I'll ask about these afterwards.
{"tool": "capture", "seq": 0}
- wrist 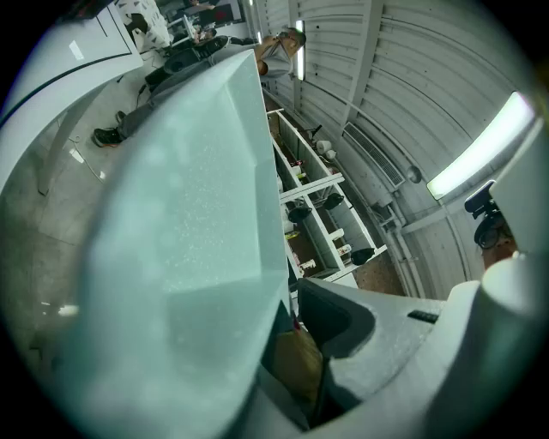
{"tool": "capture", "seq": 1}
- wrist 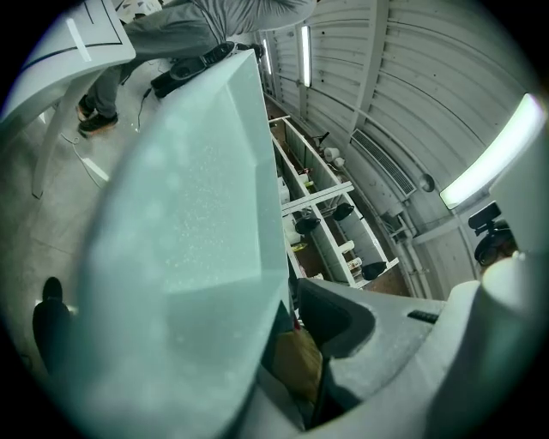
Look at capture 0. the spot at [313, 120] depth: 9.2 ft
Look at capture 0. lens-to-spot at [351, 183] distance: 6.7 ft
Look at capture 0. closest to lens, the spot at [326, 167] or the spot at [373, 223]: the spot at [326, 167]
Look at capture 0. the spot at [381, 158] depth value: 4.6 ft
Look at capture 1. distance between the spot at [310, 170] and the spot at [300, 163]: 2.6 ft
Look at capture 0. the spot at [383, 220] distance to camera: 5.6 ft
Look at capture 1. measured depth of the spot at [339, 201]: 5.3 ft
